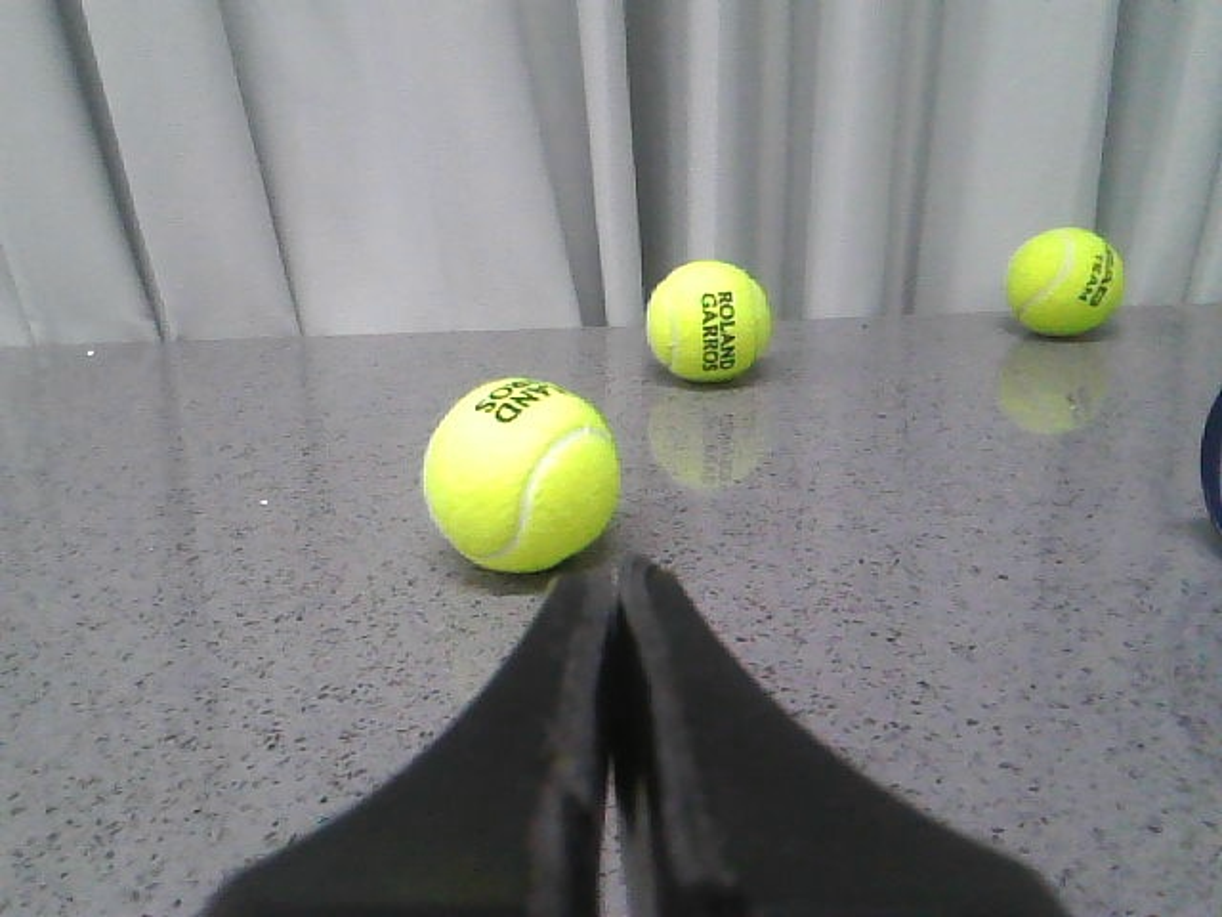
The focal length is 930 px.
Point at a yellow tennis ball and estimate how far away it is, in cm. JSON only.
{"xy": [707, 316], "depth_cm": 49.3}
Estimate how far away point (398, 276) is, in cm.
65.5
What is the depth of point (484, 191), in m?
0.629
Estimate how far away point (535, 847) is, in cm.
6.1
